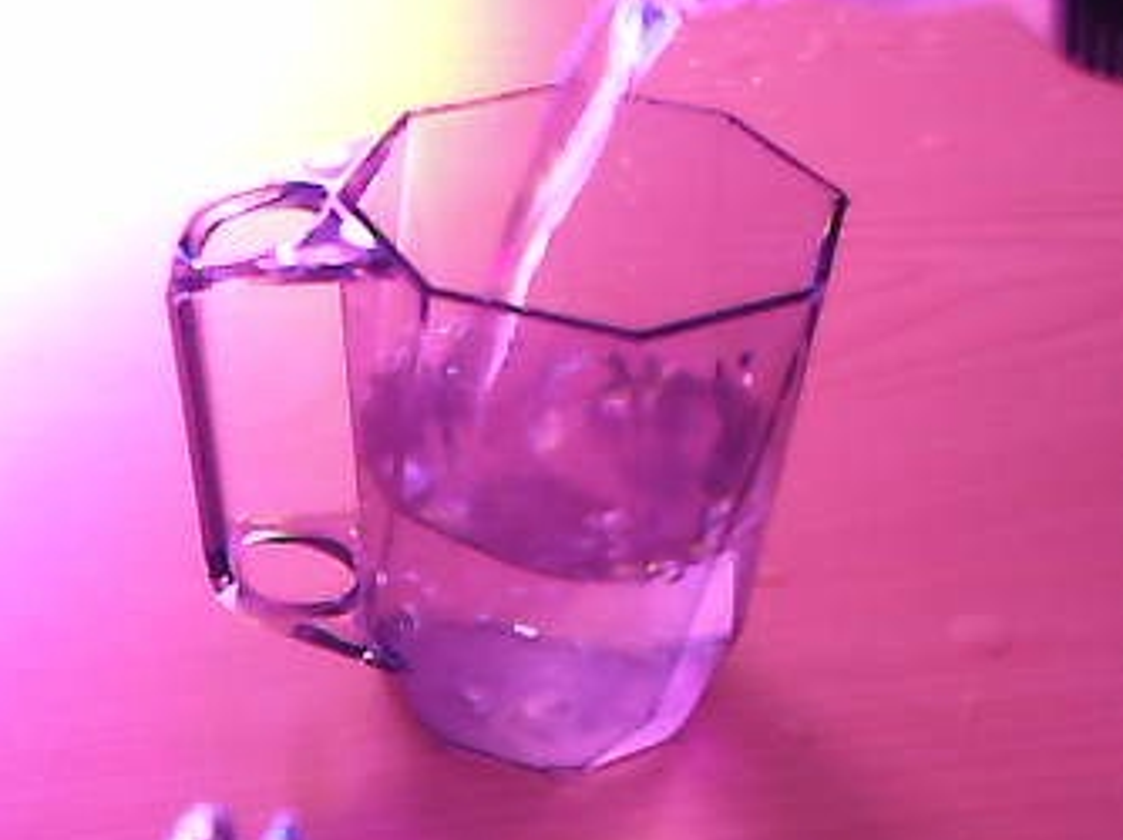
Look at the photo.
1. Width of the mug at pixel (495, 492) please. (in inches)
3.9 in
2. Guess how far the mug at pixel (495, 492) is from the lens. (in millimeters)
239 mm
